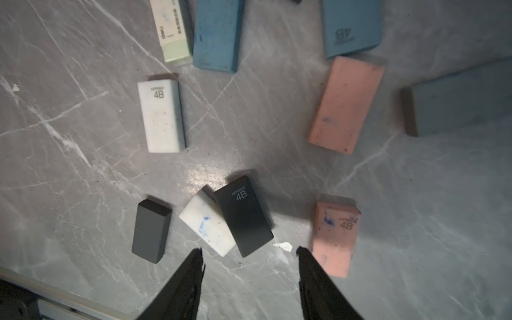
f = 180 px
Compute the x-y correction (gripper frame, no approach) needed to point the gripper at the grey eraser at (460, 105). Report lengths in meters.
Move the gripper 0.101 m right and 0.069 m up.

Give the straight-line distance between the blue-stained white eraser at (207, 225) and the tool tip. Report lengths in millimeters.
The gap is 47 mm.

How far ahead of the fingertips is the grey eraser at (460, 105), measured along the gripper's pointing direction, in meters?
0.026 m.

